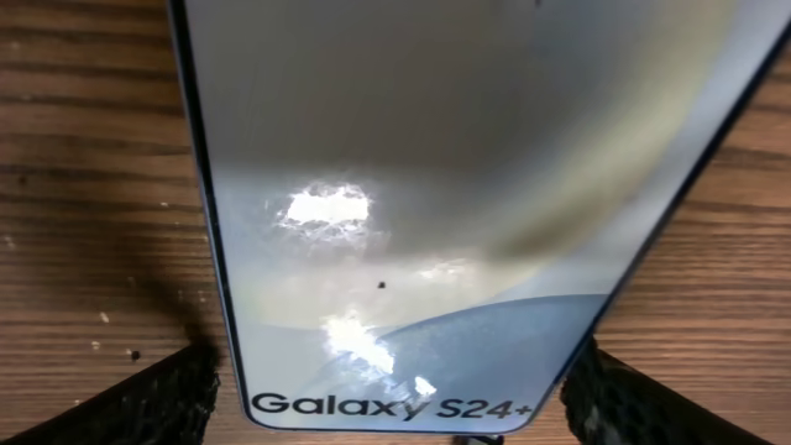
Operator: how far should the hand go to the side and up or down to be in front of the phone at pixel column 454, row 146
Use metres. Round it. Digits only. Use signs: + is right and up.
Robot: [0.01, 0.06]
Operator: Compute the depth of the phone at pixel column 454, row 146 in camera coordinates. Use metres. Round it. Digits only.
Robot: 0.06
